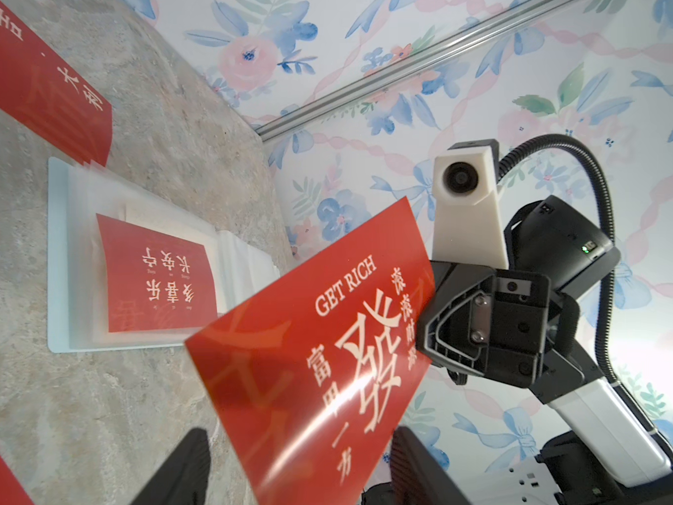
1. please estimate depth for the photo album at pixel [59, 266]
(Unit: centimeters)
Depth: 22 centimeters.
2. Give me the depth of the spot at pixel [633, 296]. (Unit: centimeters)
It's about 74 centimeters away.
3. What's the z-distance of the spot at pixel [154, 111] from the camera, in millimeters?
Roughly 399 millimeters from the viewpoint.
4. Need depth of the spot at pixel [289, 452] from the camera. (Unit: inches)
The camera is 4 inches from the spot at pixel [289, 452].
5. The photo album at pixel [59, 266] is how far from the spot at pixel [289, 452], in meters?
Around 0.23 meters.
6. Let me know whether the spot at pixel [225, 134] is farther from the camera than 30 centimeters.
yes
